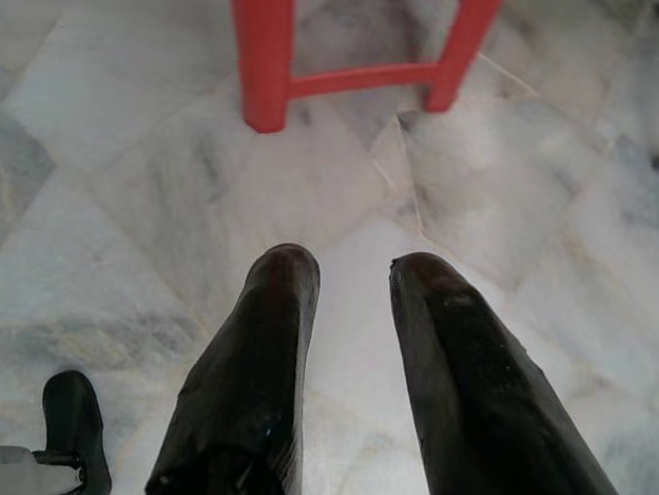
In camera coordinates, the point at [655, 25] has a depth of 32.5 inches.
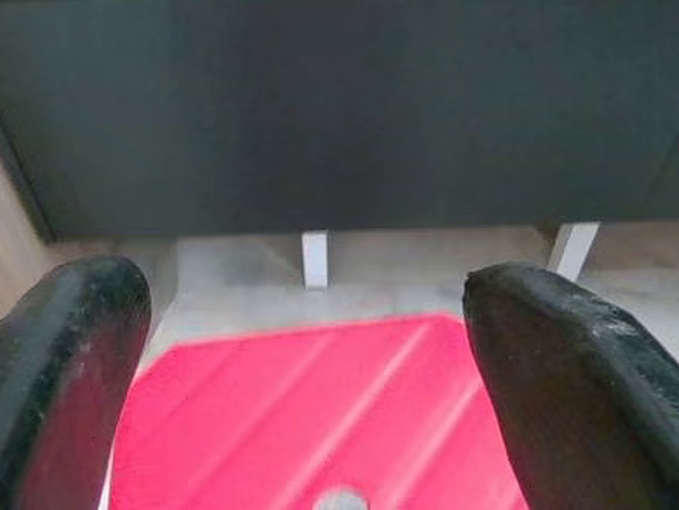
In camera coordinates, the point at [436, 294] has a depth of 41.8 inches.
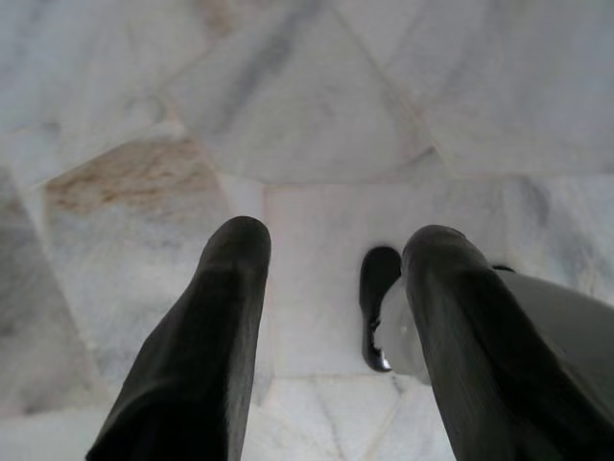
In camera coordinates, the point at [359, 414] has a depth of 25.4 inches.
